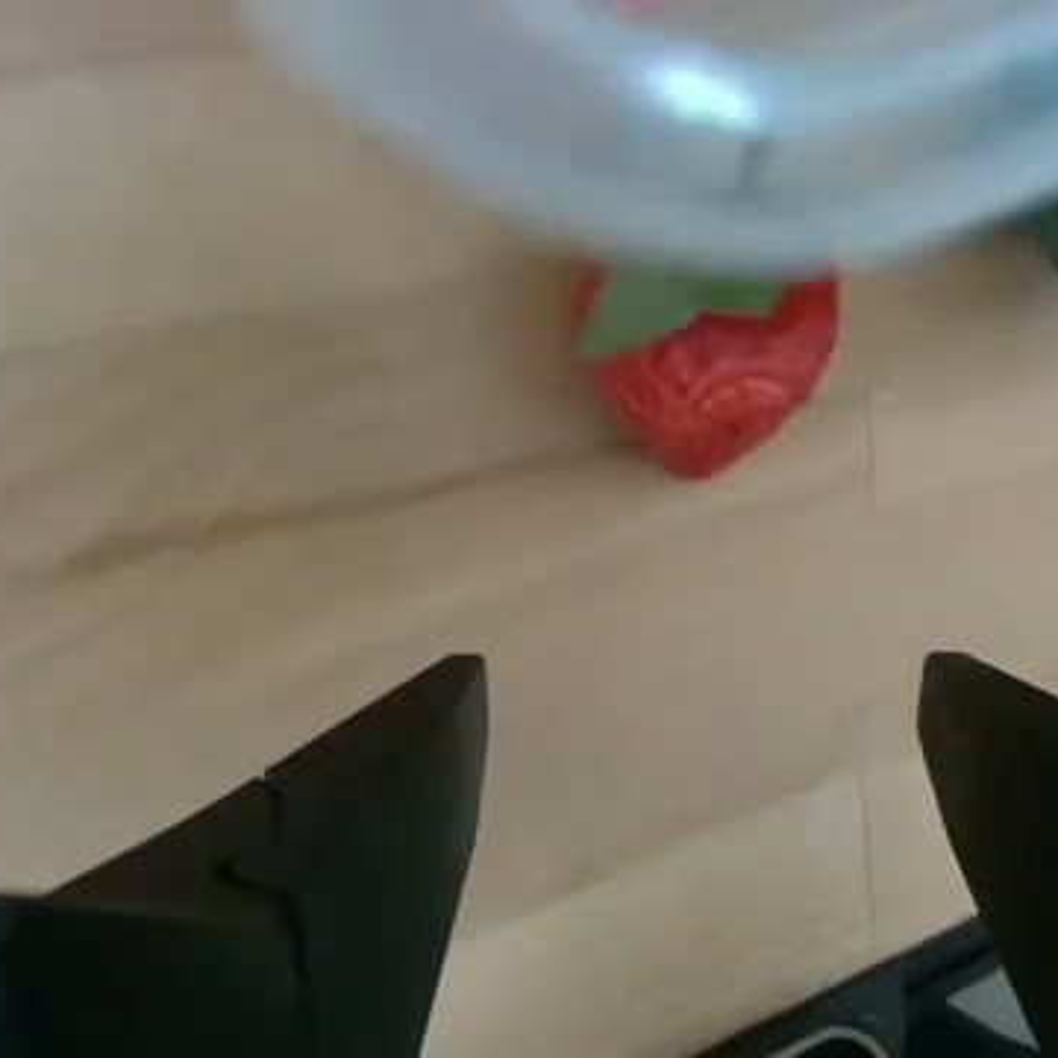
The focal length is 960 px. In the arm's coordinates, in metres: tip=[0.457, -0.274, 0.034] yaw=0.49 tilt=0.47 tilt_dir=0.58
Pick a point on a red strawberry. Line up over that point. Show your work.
Red strawberry: pixel (706, 348)
Where the gripper would land: (597, 612)
Error right in the picture ≈ 0.002 m
Error up in the picture ≈ 0.040 m
Picture right, in the arm's axes = (cos(yaw), sin(yaw)) = (cos(0.49), sin(0.49)) = (0.882, 0.471)
Picture up, in the arm's axes = (-sin(yaw), cos(yaw)) = (-0.471, 0.882)
Move = error right × picture right + error up × picture up = 0.002 × (0.882, 0.471) + 0.040 × (-0.471, 0.882) = (-0.017, 0.036) m
Goal = tip + move = (0.457, -0.274) + (-0.017, 0.036) = (0.440, -0.238) m
Distance to move = √((-0.017)² + 0.036²) = 0.040 m
Lined up before the move (within 0.02 m)? 0.040 ≥ 0.02, so no
